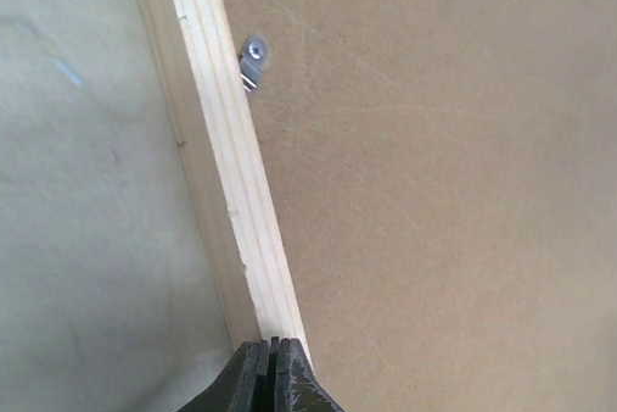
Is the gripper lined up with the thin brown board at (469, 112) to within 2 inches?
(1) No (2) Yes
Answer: 1
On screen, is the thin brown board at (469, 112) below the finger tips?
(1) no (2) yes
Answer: 1
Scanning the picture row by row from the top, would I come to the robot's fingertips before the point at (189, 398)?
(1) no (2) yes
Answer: 2
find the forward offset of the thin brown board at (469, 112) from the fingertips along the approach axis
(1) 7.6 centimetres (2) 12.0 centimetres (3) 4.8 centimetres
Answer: 2
